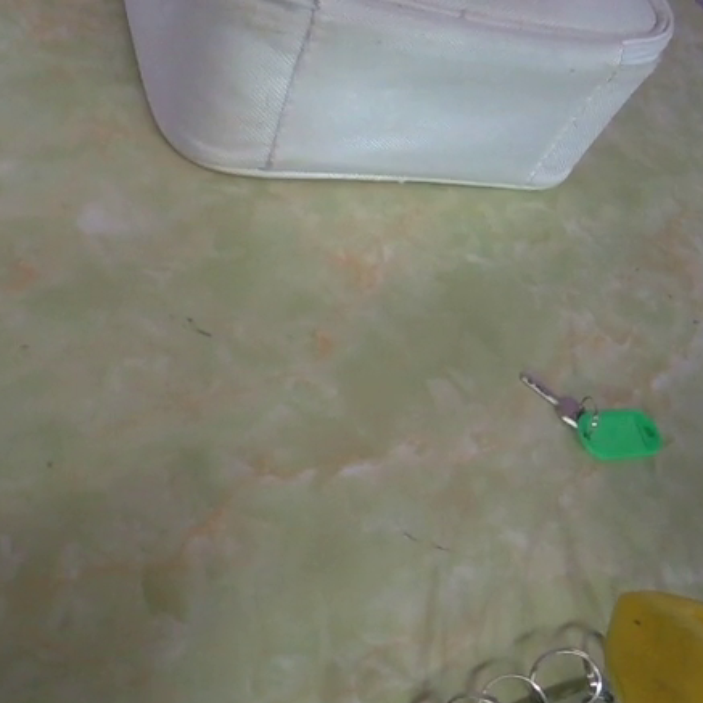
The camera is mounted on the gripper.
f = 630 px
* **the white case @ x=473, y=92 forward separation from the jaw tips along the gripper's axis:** 25.1cm
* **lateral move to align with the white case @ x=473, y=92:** 8.2cm right
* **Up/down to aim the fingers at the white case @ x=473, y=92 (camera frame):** Up
